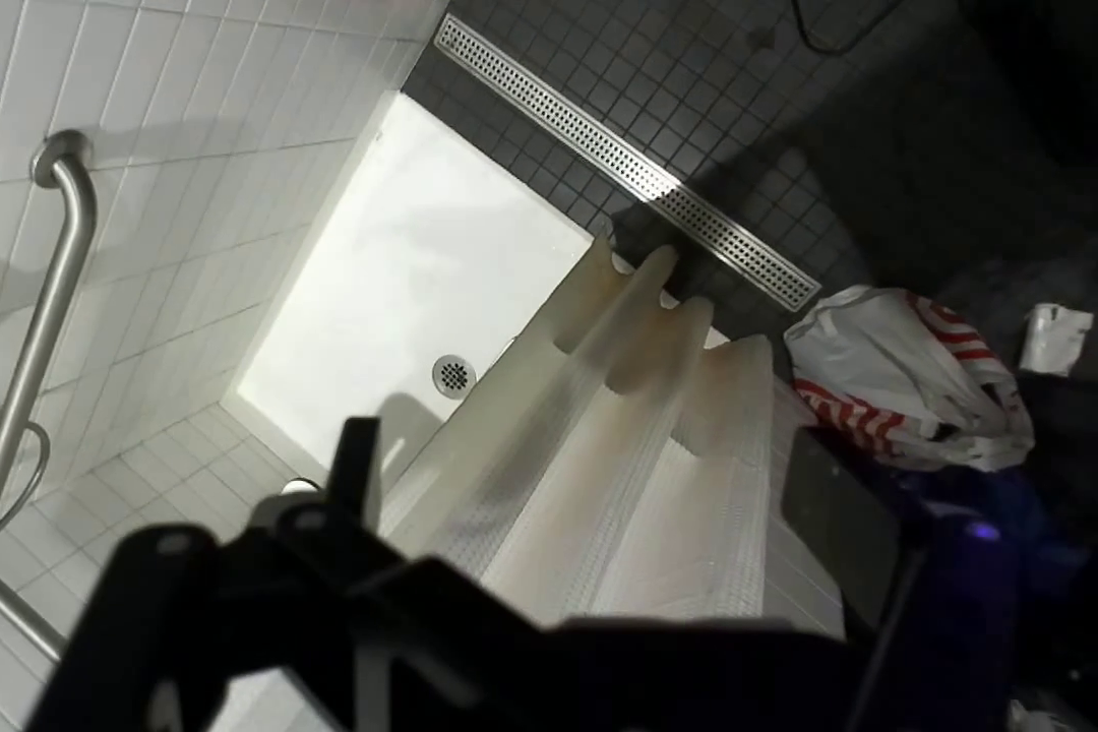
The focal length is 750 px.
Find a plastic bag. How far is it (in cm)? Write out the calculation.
Pixel: (907, 375)
Endpoints: (807, 313), (1023, 458)
Apparent size = √((1023 - 807)² + (458 - 313)²) = 260 px
Real size ≈ 45.6 cm
Depth = focal length · real size / apparent size = 750 · 45.6 / 260 = 131.5 cm
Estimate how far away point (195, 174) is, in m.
1.224
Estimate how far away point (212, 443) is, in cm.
197.6
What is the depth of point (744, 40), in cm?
142.7
